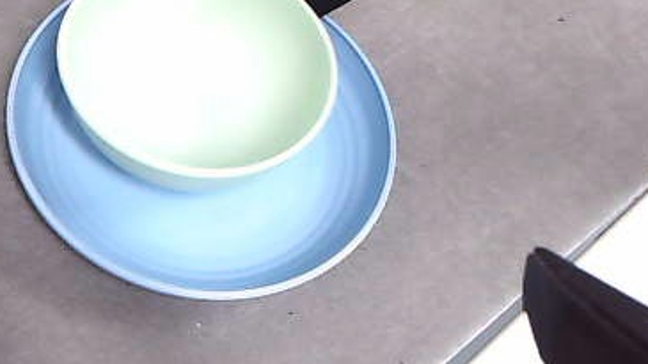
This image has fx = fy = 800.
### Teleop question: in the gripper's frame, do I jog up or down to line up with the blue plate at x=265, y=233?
down

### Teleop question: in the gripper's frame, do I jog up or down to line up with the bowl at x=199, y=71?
down

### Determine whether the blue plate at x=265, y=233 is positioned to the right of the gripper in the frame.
yes

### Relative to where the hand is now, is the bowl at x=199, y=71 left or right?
left

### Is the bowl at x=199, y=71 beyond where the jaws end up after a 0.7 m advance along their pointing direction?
no

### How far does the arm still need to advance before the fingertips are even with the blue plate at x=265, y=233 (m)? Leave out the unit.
0.24

